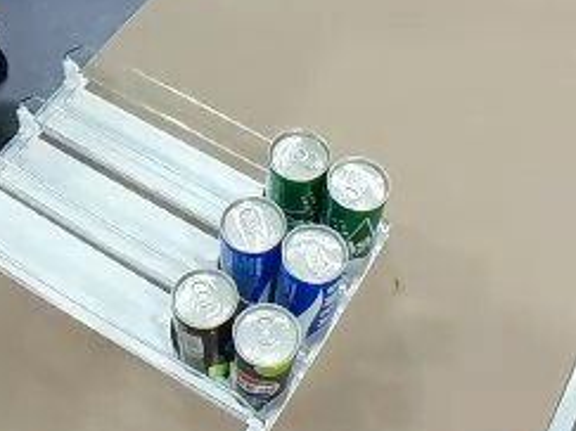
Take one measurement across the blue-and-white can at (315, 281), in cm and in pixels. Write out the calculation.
Actual size ≈ 4.7 cm
Edge pixels: (280, 276), (341, 286)
Size in the image = √((341 − 280)² + (286 − 276)²) = 62 px
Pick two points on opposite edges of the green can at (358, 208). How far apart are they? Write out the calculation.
Actual size ≈ 4.8 cm
Edge pixels: (325, 202), (383, 214)
Size in the image = √((383 − 325)² + (214 − 202)²) = 59 px
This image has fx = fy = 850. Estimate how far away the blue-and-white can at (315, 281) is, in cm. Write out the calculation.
Distance = focal length × actual size ÷ size in the image = 850 × 4.7 ÷ 62 = 64.4 cm
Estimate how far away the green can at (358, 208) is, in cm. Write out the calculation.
Distance = focal length × actual size ÷ size in the image = 850 × 4.8 ÷ 59 = 69.2 cm
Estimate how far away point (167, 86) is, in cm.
89.5
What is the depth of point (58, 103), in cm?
86.9
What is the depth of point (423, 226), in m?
0.83
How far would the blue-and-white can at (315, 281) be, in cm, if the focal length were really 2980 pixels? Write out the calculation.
Distance = focal length × actual size ÷ size in the image = 2980 × 4.7 ÷ 62 = 225.9 cm
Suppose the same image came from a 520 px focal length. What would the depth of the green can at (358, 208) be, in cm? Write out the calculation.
Distance = focal length × actual size ÷ size in the image = 520 × 4.8 ÷ 59 = 42.3 cm
